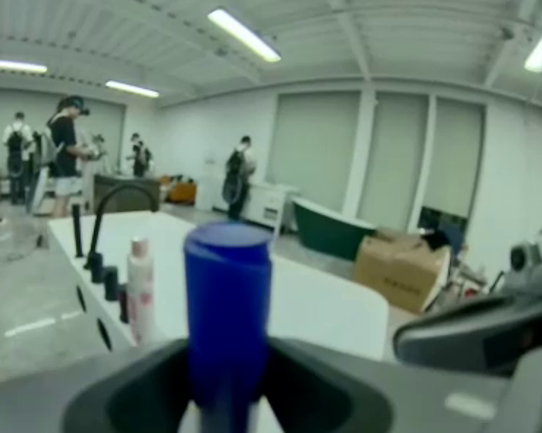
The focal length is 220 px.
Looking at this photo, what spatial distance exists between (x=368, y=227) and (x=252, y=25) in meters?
2.970

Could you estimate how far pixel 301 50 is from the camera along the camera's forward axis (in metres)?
2.942

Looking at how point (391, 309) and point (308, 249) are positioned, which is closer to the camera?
point (391, 309)

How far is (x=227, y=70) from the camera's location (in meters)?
3.880

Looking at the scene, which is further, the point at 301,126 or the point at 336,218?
the point at 301,126

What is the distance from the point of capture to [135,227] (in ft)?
3.417

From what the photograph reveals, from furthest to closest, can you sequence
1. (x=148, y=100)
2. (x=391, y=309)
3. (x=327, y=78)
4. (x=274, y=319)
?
(x=148, y=100) > (x=327, y=78) > (x=391, y=309) > (x=274, y=319)

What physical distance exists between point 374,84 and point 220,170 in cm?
324.5

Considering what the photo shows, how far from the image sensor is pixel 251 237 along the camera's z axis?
7.0 cm

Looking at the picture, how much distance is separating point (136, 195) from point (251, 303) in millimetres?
2179

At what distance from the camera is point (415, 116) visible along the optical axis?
303.4 cm

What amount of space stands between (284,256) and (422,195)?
2.152 m

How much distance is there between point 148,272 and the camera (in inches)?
12.31

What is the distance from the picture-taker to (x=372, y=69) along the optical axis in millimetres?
2970

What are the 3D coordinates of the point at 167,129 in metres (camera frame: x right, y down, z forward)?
(-2.796, -2.507, 5.528)

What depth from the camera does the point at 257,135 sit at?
14.106 ft

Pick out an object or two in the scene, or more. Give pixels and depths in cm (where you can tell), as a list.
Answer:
- blue-capped bottle (226, 337)
- tub (331, 231): 299.8 cm

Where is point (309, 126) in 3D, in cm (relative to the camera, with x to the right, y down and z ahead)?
(71.2, -157.8, 382.8)
